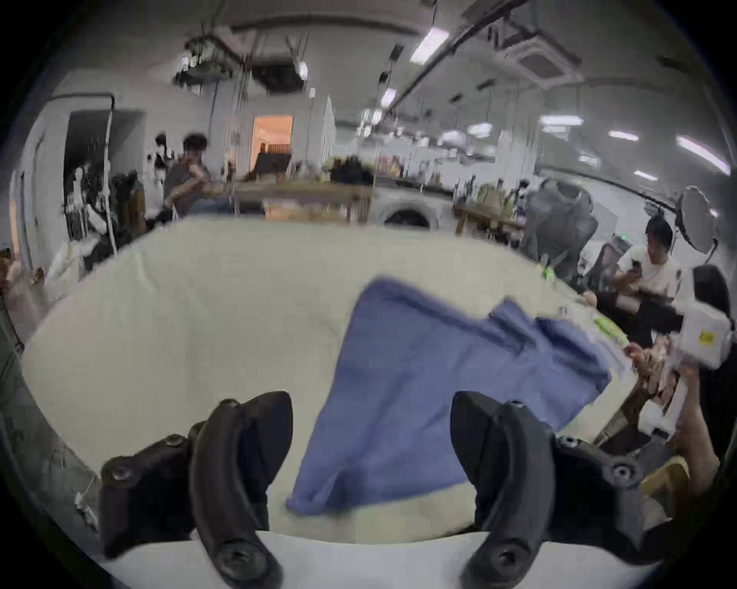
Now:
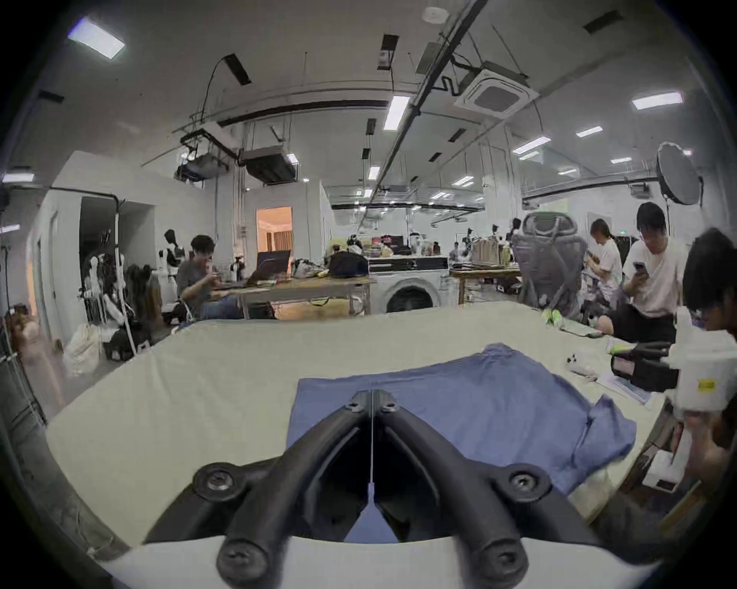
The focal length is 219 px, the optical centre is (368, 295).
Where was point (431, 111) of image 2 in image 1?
[466, 54]
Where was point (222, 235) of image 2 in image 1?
[214, 141]
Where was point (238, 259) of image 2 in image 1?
[230, 164]
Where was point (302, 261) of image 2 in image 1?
[303, 164]
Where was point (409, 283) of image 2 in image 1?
[411, 206]
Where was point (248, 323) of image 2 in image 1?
[239, 219]
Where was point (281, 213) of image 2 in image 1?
[281, 122]
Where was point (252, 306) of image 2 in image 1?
[244, 206]
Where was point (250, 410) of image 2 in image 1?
[245, 297]
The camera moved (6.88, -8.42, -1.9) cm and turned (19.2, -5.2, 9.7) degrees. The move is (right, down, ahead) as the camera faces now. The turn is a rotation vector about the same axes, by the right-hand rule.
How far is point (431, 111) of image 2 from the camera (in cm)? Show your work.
Same point in image 1: (466, 54)
Lens distortion: too large to triangulate
Estimated depth: about 483.6 cm
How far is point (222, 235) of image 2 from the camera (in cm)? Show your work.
Same point in image 1: (214, 141)
Lens distortion: too large to triangulate
Estimated depth: about 495.7 cm
